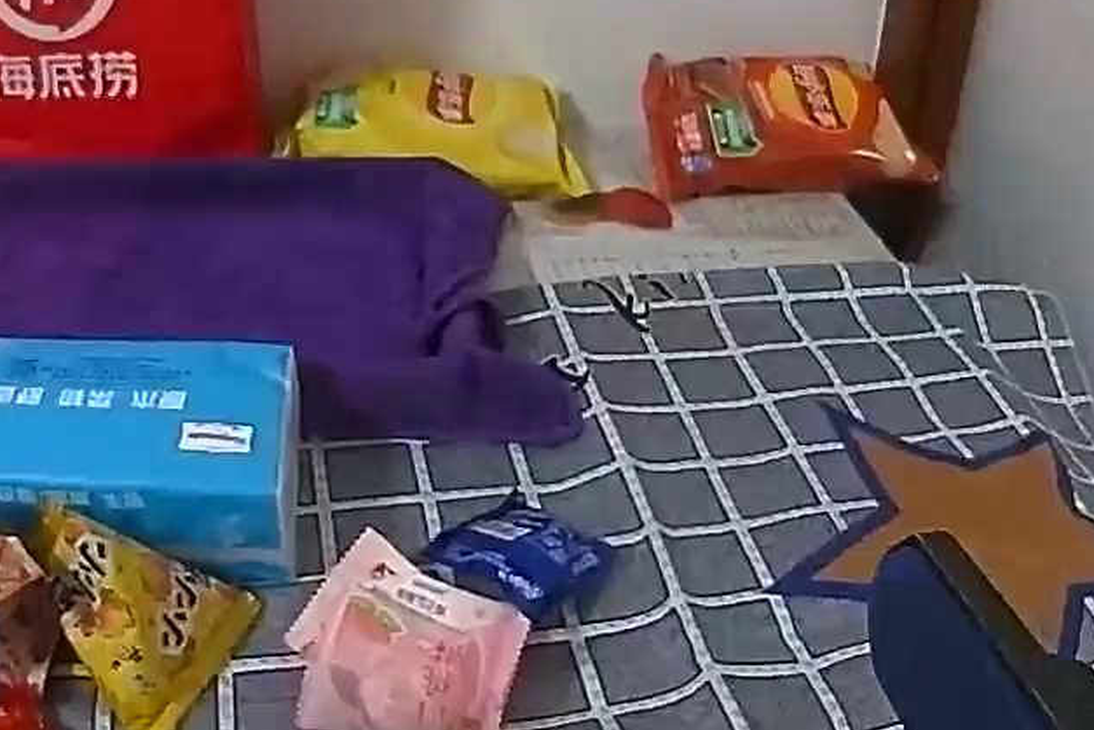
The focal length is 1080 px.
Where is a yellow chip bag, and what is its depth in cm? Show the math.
Location: (492, 123)
Opposite edges: (315, 98), (565, 145)
Size in pixels = √((565 - 315)² + (145 - 98)²) = 254 px
Physical size ≈ 15.8 cm
Distance from the camera = focal length · physical size / size in pixels = 1080 · 15.8 / 254 = 67.2 cm
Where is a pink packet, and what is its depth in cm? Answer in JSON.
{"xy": [405, 659], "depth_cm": 32.8}
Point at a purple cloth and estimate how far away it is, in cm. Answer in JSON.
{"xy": [358, 264], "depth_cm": 57.9}
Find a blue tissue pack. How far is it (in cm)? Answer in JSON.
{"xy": [163, 439], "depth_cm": 37.5}
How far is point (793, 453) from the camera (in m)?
0.453
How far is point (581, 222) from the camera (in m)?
0.640
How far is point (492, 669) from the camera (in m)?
0.324
